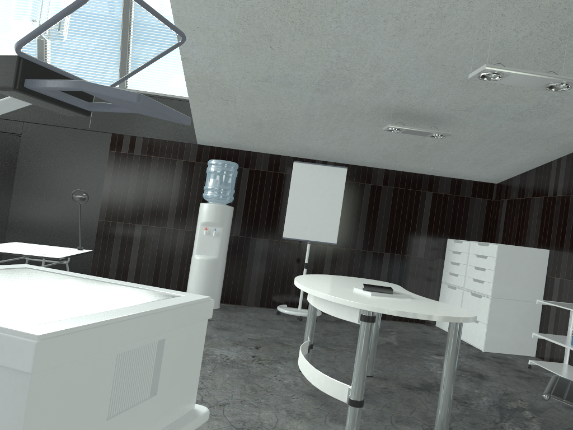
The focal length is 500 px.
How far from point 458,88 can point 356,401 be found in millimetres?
2685

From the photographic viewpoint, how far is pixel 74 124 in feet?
20.3

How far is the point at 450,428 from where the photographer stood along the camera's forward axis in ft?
10.0

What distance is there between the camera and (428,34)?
3.36 meters

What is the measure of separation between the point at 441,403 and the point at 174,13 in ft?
9.90

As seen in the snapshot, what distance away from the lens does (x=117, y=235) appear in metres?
6.21

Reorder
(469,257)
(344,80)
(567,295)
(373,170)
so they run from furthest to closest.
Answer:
(373,170), (469,257), (567,295), (344,80)

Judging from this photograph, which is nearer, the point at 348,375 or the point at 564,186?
the point at 348,375

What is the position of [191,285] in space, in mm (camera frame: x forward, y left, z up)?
(5899, 1134, -842)

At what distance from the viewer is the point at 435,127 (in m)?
4.96

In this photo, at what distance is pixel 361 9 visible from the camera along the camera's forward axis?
317 centimetres

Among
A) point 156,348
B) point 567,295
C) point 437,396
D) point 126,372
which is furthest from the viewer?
point 567,295

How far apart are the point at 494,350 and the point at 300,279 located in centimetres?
300

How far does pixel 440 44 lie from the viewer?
3460mm

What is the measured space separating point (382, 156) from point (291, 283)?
198 centimetres

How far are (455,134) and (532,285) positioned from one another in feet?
6.11

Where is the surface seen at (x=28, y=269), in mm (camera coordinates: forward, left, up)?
(1232, 641, -134)

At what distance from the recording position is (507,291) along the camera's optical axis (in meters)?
5.32

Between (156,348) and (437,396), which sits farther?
(437,396)

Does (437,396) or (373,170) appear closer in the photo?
(437,396)

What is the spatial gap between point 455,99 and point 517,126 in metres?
0.87

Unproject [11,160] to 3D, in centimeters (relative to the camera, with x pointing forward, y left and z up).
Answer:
(616, 342, 68)

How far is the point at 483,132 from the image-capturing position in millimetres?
4947
